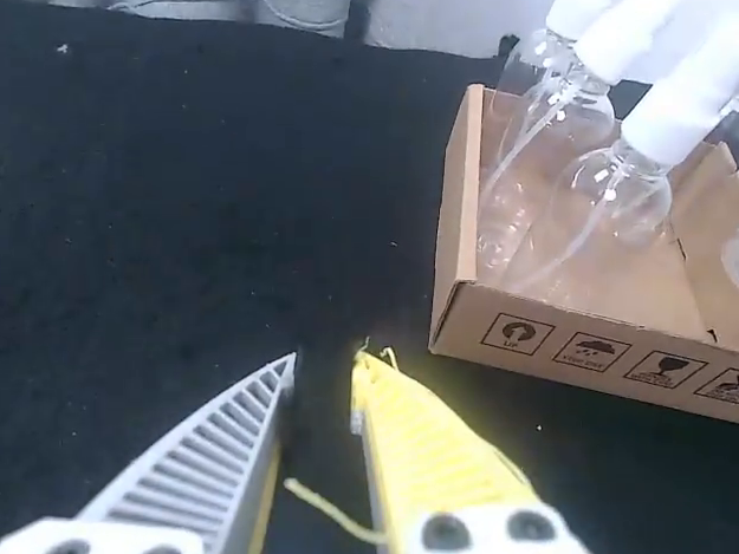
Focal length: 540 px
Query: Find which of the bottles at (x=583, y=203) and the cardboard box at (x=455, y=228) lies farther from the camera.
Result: The cardboard box
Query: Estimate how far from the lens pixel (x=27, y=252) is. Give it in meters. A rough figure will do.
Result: 0.25 m
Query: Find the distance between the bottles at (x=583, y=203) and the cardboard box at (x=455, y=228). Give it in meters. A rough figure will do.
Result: 0.06 m
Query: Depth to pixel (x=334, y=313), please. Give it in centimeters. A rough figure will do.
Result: 25 cm
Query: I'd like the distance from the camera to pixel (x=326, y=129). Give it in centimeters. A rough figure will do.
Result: 35 cm
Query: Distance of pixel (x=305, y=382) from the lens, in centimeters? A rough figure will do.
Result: 23 cm
